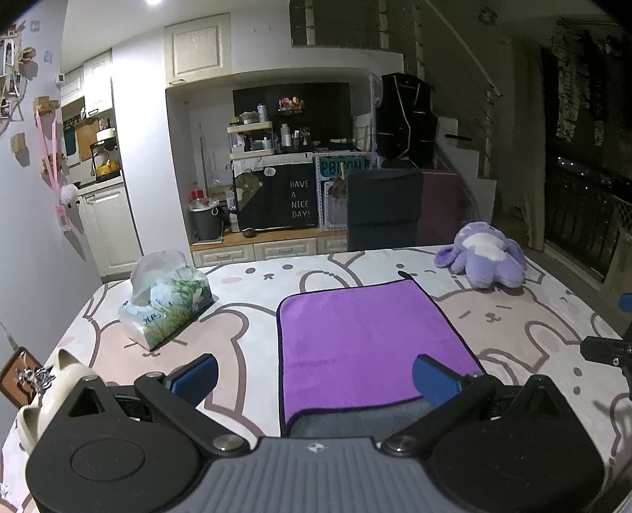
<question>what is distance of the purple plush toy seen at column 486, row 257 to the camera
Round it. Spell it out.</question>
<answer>fifty-six centimetres</answer>
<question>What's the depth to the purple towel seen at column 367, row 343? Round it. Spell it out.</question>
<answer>forty-five centimetres</answer>
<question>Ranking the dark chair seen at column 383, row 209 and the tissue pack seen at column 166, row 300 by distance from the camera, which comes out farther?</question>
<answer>the dark chair</answer>
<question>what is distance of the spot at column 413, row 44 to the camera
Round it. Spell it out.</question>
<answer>one hundred fifty-one centimetres</answer>
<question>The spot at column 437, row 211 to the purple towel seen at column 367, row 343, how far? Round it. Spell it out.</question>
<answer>one hundred eighty-three centimetres</answer>
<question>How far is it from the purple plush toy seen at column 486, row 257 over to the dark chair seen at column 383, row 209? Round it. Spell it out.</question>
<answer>eighty-one centimetres</answer>
